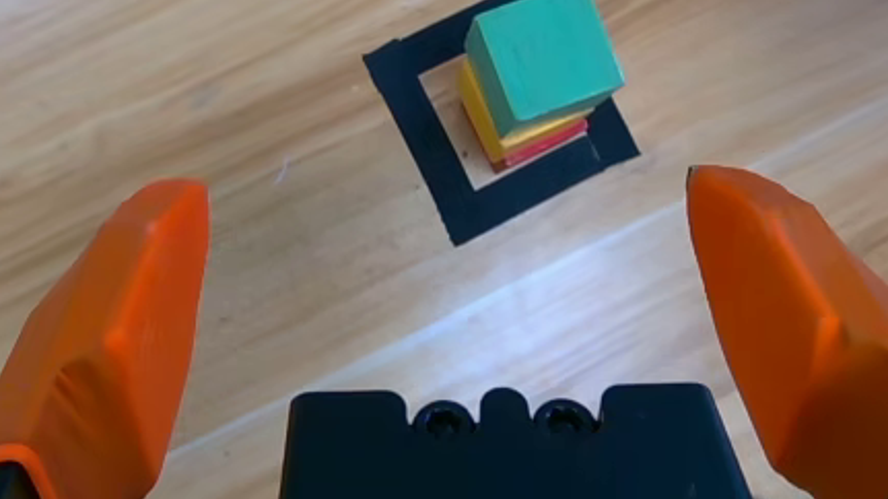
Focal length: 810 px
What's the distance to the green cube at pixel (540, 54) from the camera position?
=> 303mm.
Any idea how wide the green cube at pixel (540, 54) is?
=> 51mm.
